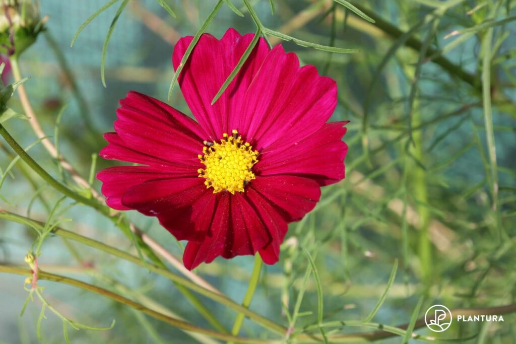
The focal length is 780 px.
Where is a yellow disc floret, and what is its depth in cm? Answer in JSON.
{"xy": [228, 163], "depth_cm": 23.1}
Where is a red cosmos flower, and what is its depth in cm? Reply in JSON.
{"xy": [229, 150], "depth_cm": 23.3}
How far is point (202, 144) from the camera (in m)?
0.237
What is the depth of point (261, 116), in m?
0.227
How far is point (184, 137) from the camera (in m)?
0.231
